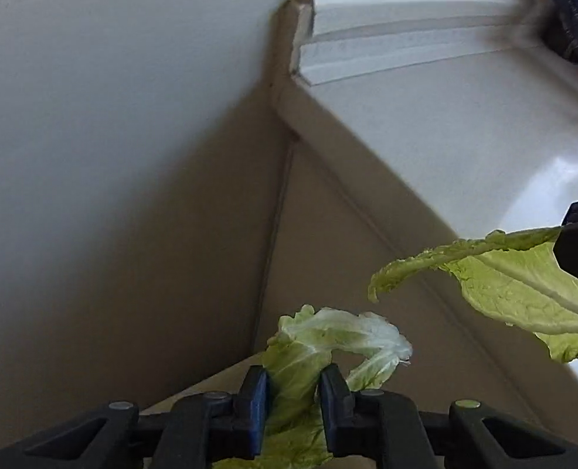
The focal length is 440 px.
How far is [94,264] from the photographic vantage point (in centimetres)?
31.8

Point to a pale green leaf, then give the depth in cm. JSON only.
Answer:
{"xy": [335, 339], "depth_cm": 14.8}

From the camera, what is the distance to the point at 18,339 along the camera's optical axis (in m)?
0.313

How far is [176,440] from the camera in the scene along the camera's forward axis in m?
0.071

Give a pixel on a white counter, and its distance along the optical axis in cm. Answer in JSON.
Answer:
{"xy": [484, 134], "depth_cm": 28.3}

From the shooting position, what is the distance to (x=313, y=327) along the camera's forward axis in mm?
151

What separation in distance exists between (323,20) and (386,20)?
6.2 cm

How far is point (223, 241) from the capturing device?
411 mm

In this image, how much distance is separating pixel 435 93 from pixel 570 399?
9.00 inches

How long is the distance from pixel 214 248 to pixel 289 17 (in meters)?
0.231

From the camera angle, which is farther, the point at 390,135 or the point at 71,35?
the point at 390,135

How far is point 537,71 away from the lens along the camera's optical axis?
0.383 meters

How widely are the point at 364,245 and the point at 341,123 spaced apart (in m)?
0.105

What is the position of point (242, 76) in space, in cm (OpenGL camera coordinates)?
(-3.1, 10.5, -27.6)

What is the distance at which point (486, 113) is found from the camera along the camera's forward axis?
0.301 metres

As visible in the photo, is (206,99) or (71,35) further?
(206,99)

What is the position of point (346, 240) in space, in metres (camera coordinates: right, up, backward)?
(0.046, -0.005, -0.349)

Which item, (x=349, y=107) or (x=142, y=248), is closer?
(x=349, y=107)

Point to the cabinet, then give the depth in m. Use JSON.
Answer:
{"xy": [201, 251], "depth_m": 0.404}

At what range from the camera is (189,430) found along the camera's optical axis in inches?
2.97
